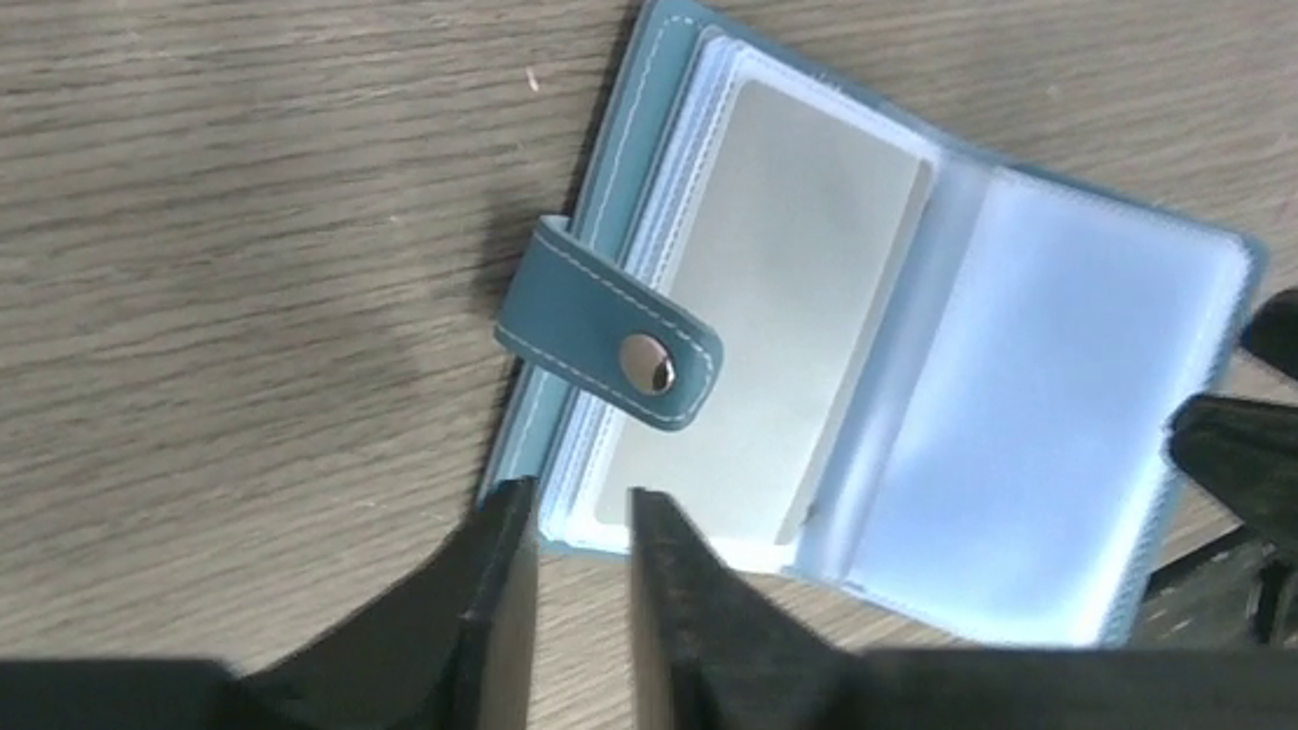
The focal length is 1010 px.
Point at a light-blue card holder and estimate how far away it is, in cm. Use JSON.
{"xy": [868, 335], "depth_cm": 21.4}
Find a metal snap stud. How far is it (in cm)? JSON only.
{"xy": [641, 356], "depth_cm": 16.1}
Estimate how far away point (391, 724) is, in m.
0.065
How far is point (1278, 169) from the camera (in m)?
0.291
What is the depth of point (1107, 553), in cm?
21.1
